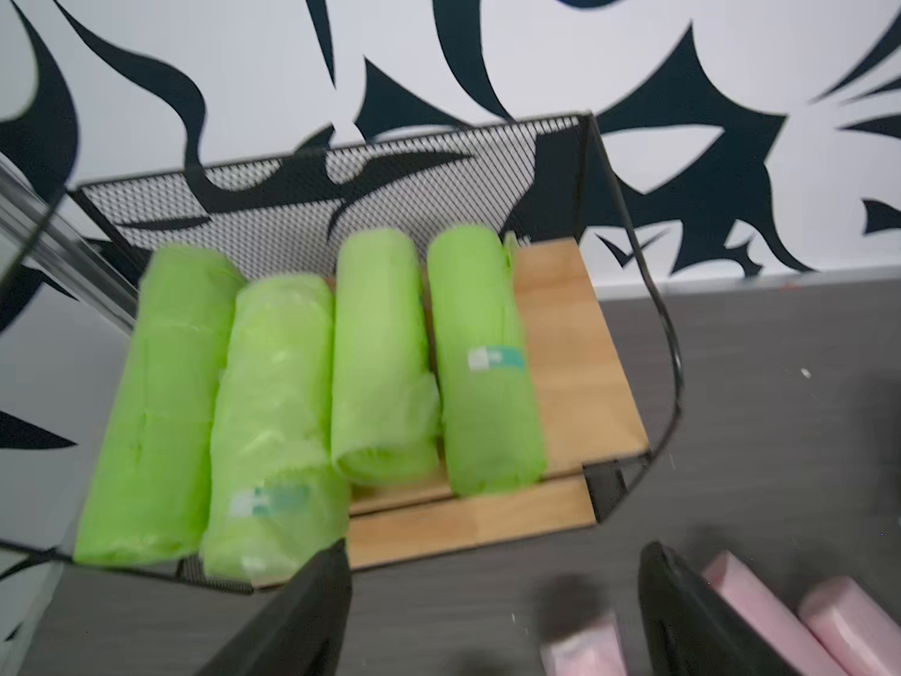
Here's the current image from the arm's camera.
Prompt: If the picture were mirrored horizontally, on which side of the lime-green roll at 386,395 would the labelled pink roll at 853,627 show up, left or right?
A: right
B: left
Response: B: left

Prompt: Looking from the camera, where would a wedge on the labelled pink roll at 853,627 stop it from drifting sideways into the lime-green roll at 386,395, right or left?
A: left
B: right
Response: A: left

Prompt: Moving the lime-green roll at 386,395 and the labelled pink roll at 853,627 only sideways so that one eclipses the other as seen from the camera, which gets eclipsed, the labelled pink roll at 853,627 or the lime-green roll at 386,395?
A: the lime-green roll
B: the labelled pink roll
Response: B: the labelled pink roll

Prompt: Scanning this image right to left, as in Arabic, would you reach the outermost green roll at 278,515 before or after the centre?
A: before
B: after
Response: B: after

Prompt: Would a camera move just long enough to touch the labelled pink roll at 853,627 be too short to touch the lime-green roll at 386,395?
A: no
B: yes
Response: A: no

